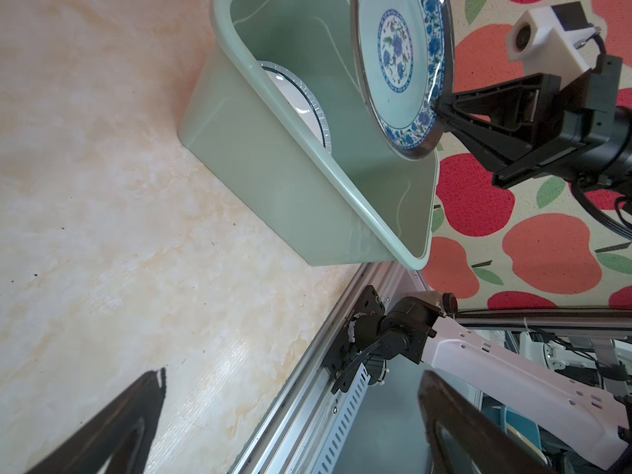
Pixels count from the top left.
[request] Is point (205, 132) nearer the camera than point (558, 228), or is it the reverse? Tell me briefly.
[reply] Point (205, 132), it seems.
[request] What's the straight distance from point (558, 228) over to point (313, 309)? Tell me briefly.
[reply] Around 49.7 centimetres.
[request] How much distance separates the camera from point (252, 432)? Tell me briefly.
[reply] 34.6 centimetres or so.
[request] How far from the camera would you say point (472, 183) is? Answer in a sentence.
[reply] Its depth is about 58.9 centimetres.
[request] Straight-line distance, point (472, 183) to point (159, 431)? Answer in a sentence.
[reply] The distance is about 65.8 centimetres.
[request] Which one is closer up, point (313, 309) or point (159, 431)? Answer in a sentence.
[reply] Pretty sure it's point (159, 431).
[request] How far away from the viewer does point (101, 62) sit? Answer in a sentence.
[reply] Its depth is about 30.0 centimetres.
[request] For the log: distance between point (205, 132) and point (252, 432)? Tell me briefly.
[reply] Around 36.6 centimetres.
